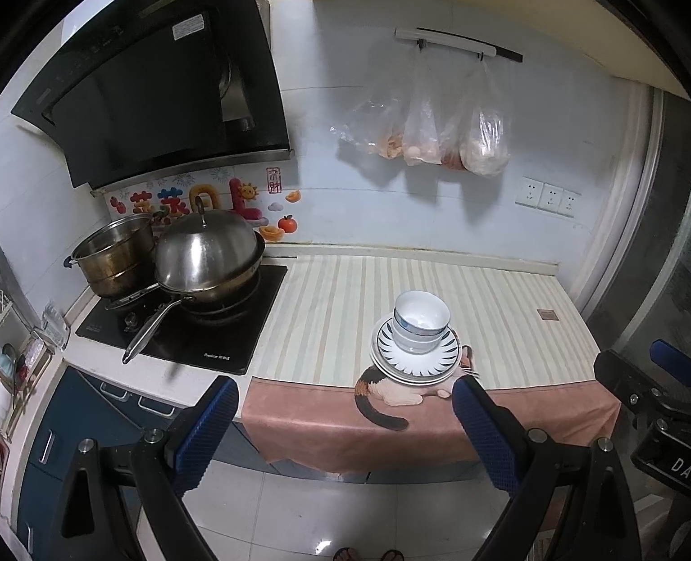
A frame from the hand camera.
From the viewpoint of this photo, the stockpot at pixel [115, 256] is 559 mm away.
Between the striped cloth at pixel [342, 299] and the black cooktop at pixel [234, 335], the one lying at greater depth is the striped cloth.
The depth at the lidded steel wok at pixel [207, 263] is 550 mm.
Along the camera's viewing axis, the spot at pixel [264, 225] is 848 mm out.
The spot at pixel [362, 501] sits deeper in the scene than the spot at pixel [445, 106], by 324 mm.
Looking through the camera, the spot at pixel [144, 174] is about 640 mm away.
In camera coordinates, the spot at pixel [215, 143] has a depth of 602 mm.
